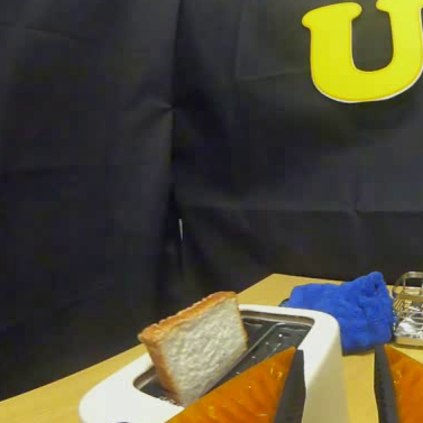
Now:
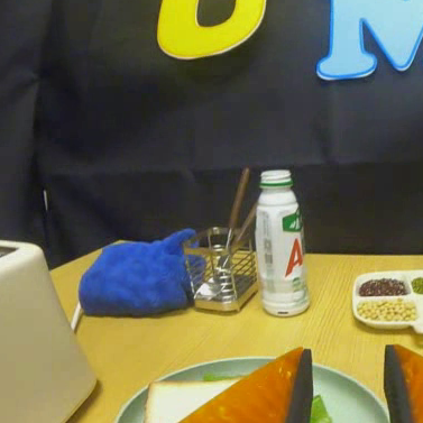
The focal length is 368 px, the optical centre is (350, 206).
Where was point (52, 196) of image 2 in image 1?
[190, 227]
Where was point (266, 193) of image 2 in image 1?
out of view
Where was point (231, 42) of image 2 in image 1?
[395, 88]
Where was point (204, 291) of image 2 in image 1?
[405, 329]
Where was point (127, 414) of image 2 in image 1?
out of view
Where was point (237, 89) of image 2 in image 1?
[404, 134]
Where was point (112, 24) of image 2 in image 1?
[255, 59]
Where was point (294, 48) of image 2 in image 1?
out of view
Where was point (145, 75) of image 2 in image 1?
[300, 115]
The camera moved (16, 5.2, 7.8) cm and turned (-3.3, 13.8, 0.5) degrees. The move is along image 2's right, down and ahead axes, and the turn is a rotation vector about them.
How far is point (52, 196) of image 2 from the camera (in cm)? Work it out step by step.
Same point in image 1: (190, 227)
Lens distortion: too large to triangulate
Estimated depth ≈ 80.7 cm
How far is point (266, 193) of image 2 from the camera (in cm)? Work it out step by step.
Same point in image 1: out of view, so can't triangulate
Estimated depth ≈ 44.2 cm
